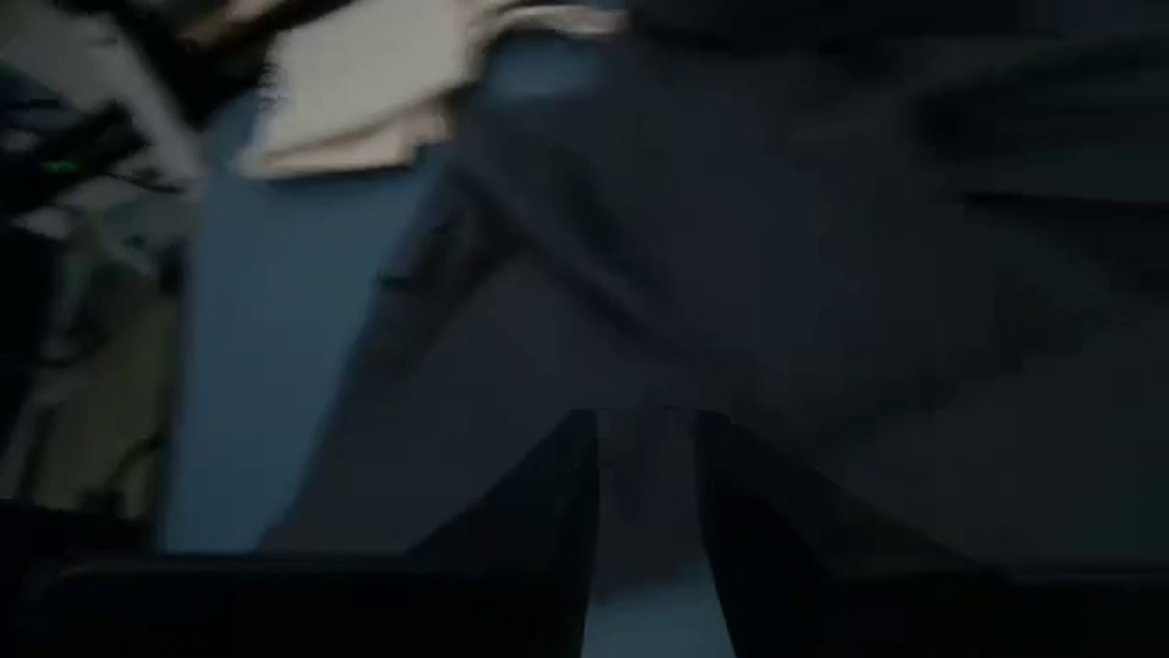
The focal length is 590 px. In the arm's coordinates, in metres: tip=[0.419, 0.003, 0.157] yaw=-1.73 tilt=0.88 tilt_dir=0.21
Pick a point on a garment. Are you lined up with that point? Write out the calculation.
Garment: pixel (760, 236)
Going straight down, the gripper lands at: (771, 531)
Gap right in the picture ≈ 0.013 m
Gap up in the picture ≈ 0.137 m
Picture right, in the arm's axes = (cos(yaw), sin(yaw)) = (cos(-1.73), sin(-1.73)) = (-0.159, -0.987)
Picture up, in the arm's axes = (-sin(yaw), cos(yaw)) = (0.987, -0.159)
Move = gap right × picture right + gap up × picture up = 0.013 × (-0.159, -0.987) + 0.137 × (0.987, -0.159) = (0.133, -0.035) m
Goal = tip + move = (0.419, 0.003) + (0.133, -0.035) = (0.552, -0.032) m
Length of the move = √(0.133² + (-0.035)²) = 0.138 m
Lined up (within 0.02 m)? 0.138 ≥ 0.02, so no
